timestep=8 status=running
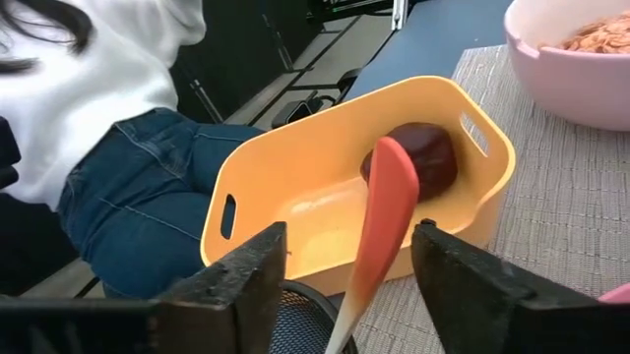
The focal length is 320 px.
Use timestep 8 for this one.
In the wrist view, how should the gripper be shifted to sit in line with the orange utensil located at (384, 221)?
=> right by 0.5 cm; up by 2.0 cm
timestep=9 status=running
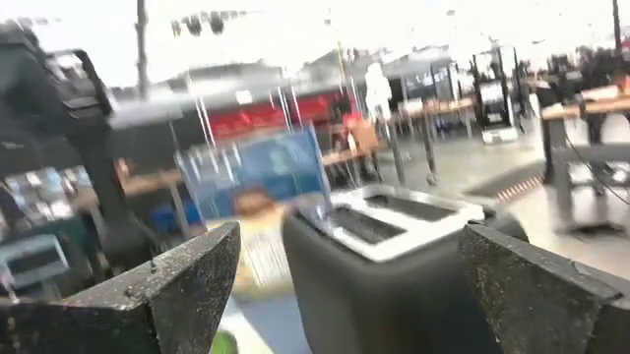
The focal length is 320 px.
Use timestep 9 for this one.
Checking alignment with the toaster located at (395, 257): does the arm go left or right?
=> right
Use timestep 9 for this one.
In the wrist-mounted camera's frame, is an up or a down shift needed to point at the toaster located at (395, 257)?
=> down
